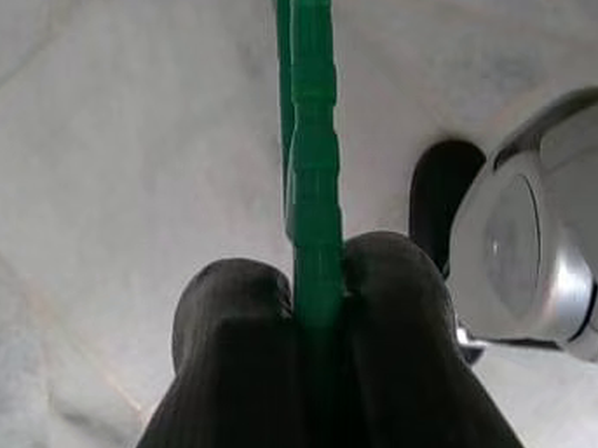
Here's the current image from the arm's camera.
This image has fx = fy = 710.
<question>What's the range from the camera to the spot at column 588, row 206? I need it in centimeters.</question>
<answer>23.7 cm</answer>
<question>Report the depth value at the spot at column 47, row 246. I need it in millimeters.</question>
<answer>641 mm</answer>
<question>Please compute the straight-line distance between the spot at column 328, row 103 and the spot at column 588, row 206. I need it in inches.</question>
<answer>6.9 in</answer>
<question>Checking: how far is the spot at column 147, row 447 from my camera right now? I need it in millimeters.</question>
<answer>65 mm</answer>
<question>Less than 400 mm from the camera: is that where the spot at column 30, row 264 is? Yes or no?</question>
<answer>No</answer>
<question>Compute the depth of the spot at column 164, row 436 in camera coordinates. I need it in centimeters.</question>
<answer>6.5 cm</answer>
